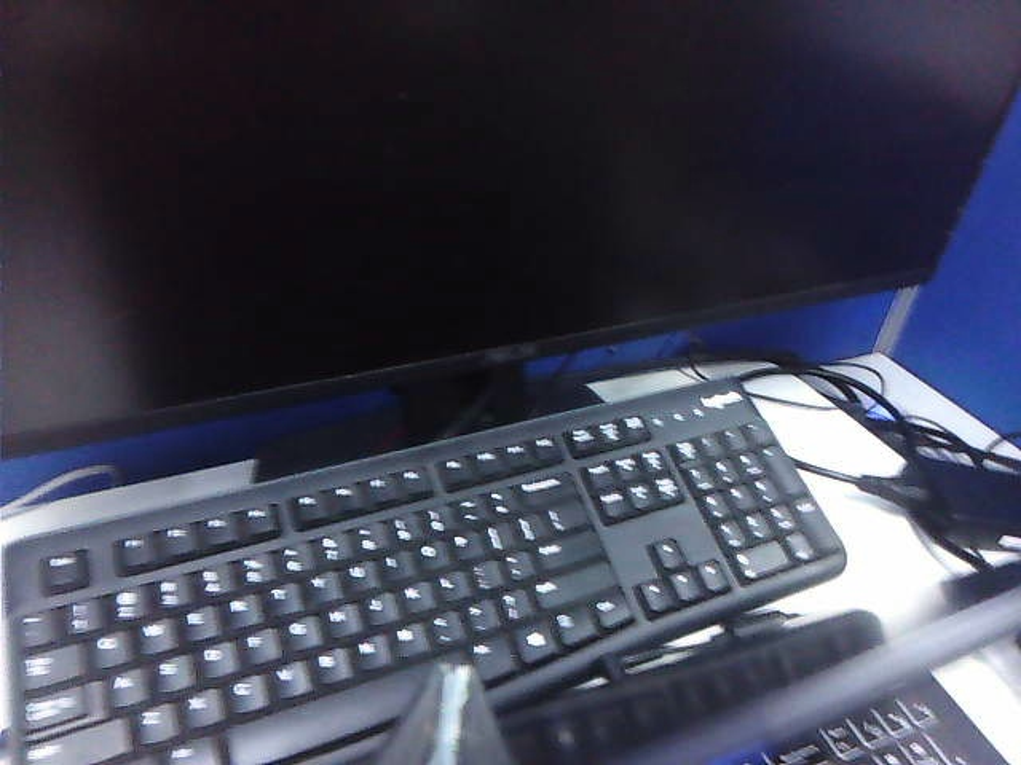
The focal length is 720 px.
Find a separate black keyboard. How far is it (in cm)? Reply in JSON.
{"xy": [264, 622], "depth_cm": 35.3}
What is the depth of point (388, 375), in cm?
35.5
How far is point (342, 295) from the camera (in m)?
0.318
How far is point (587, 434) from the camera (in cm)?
45.6
